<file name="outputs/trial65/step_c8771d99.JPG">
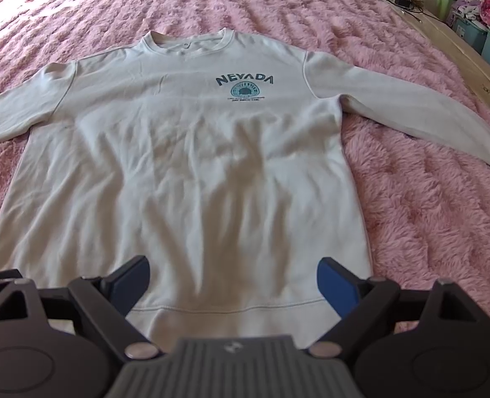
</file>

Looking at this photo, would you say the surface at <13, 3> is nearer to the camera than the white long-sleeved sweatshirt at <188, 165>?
no
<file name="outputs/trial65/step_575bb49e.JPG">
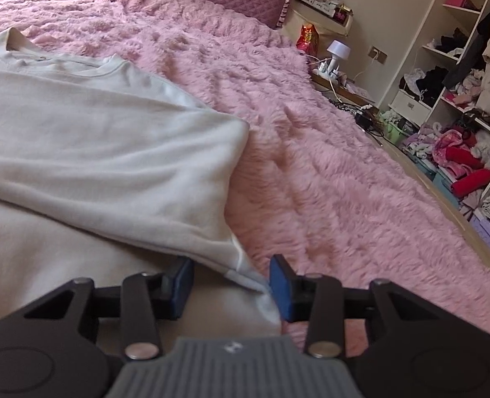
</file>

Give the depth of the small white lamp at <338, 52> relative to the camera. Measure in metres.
1.348 m
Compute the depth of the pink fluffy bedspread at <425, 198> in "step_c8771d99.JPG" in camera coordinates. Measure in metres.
0.380 m
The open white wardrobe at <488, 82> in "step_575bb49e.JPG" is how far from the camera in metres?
1.479 m
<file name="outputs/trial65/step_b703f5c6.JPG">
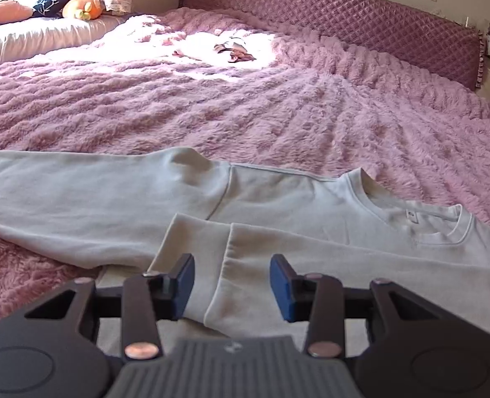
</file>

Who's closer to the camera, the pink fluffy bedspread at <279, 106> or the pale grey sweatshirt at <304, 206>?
the pale grey sweatshirt
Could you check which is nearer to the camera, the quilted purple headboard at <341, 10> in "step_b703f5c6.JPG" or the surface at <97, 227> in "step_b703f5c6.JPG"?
the surface at <97, 227> in "step_b703f5c6.JPG"
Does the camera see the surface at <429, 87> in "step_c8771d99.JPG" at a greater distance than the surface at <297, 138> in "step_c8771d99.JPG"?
yes
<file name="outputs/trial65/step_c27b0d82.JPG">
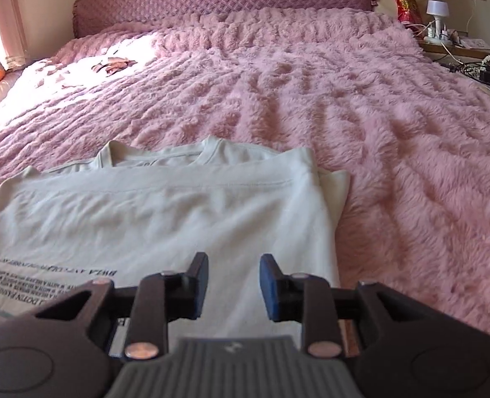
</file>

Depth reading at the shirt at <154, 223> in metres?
0.308 m
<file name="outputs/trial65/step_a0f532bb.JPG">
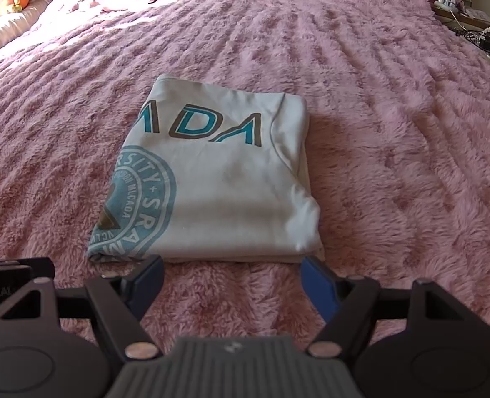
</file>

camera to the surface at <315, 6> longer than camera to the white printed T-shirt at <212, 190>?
yes
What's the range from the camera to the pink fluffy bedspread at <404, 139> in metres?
0.410 m
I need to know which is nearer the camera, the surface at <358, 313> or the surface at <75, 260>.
the surface at <358, 313>
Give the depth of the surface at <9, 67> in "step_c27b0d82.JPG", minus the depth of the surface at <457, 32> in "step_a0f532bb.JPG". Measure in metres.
0.218 m
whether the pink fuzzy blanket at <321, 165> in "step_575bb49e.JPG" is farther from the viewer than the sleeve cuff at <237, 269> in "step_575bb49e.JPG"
yes
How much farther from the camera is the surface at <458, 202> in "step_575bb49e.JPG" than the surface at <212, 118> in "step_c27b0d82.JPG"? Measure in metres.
1.058 m
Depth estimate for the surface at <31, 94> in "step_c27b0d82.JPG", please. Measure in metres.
1.182 m
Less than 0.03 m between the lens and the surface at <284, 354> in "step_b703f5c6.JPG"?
no
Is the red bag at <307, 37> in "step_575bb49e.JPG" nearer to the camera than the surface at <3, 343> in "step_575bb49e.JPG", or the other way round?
the surface at <3, 343> in "step_575bb49e.JPG"
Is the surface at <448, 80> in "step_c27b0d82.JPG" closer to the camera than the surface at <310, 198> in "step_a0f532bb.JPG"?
no
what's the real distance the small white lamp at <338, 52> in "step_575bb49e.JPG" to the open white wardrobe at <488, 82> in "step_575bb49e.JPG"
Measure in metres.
1.167 m
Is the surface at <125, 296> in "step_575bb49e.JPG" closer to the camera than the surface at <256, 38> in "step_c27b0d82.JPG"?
yes
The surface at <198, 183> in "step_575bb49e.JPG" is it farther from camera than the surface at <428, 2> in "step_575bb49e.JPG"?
no
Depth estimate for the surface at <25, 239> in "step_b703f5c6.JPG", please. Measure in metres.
0.226 m
